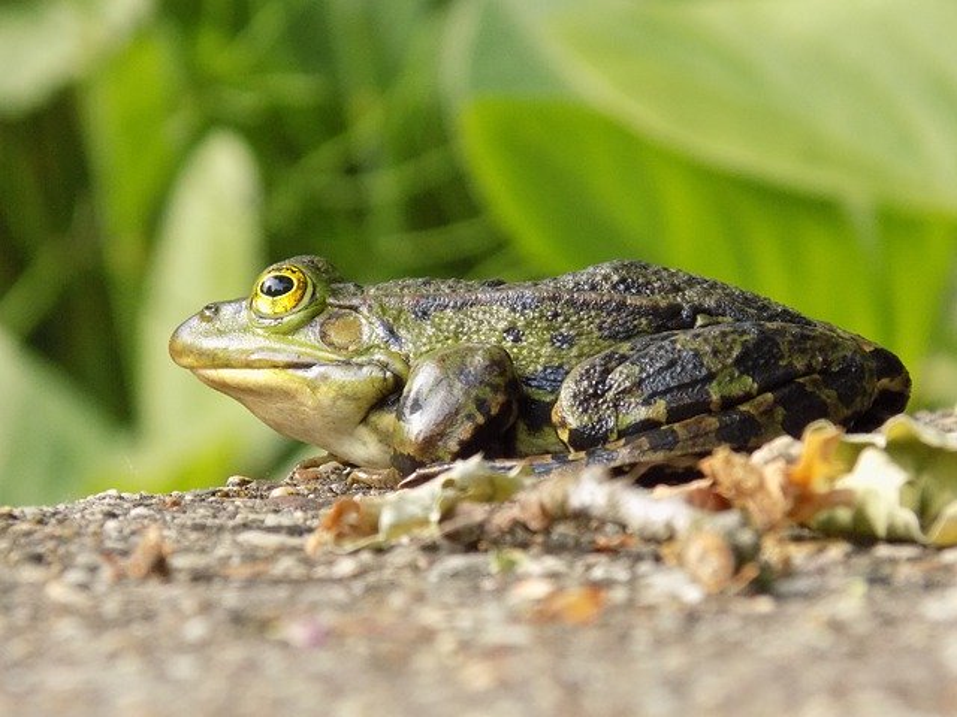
Checking the green frog at (x=534, y=363) against point (x=944, y=91), the one with less depth is the green frog at (x=534, y=363).
The image puts point (x=304, y=295) at a depth of twenty-nine centimetres.
Point (x=269, y=605) appears at a camera distance of twenty-one centimetres.
From where the picture was taken, point (x=343, y=380) is about twenty-nine centimetres away.
Going straight from the green frog at (x=534, y=363) to point (x=944, y=91) covers ten centimetres.
